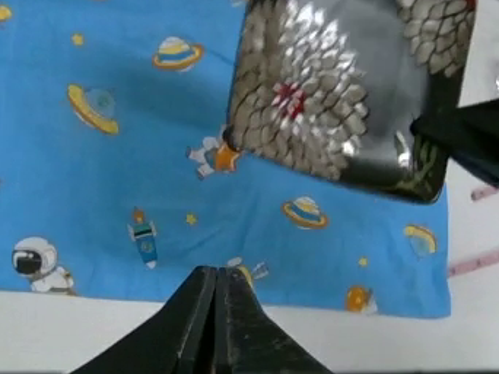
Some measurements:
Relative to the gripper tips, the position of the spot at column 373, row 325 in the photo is lower.
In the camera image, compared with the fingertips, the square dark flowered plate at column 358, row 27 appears higher.
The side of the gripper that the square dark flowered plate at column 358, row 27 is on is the right.
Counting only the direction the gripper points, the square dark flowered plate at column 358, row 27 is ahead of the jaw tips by 290 millimeters.
